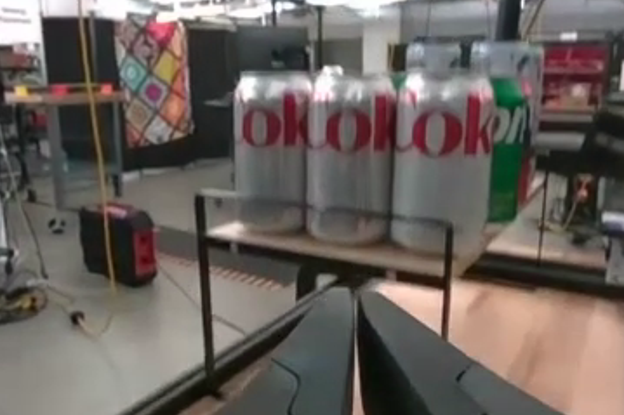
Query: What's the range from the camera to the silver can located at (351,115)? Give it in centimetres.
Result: 38.2 cm
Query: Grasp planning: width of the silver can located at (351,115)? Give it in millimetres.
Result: 59 mm
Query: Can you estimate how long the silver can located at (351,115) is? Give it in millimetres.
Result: 116 mm
